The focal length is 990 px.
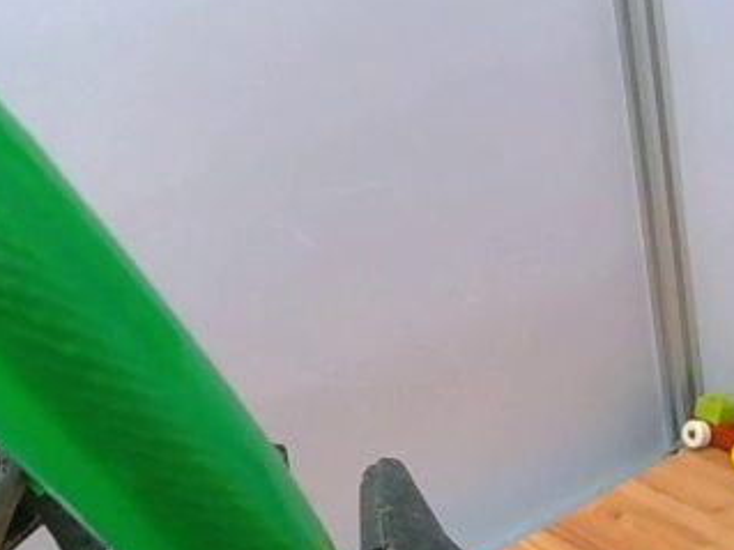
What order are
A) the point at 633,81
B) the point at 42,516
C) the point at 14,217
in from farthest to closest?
the point at 633,81 → the point at 42,516 → the point at 14,217

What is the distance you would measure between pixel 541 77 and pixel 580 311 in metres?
0.226

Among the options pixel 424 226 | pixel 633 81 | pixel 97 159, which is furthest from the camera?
pixel 633 81

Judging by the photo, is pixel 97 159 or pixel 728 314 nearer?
pixel 97 159

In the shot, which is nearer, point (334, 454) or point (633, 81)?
point (334, 454)

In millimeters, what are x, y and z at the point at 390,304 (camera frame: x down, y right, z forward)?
(27, 20, 857)

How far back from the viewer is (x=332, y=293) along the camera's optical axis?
2.714 ft

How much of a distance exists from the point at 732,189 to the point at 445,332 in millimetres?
287

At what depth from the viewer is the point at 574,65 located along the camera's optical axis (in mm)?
899

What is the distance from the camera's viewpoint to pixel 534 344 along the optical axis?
0.935 meters

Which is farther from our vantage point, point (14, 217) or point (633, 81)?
point (633, 81)

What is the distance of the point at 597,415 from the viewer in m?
0.989

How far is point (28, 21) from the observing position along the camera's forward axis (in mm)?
683

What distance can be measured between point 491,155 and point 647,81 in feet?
0.559

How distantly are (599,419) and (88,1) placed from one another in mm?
618

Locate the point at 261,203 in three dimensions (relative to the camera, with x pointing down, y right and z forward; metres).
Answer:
(-0.055, -0.083, 0.785)

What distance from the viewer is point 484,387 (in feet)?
3.011

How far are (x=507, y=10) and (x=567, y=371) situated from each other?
342 millimetres

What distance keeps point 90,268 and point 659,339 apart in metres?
0.999

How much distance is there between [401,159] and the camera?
83.6 centimetres

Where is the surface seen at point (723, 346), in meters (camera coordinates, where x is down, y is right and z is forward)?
(0.071, 0.349, 0.962)

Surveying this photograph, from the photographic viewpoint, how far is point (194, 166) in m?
0.756

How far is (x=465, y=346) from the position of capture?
0.900 m
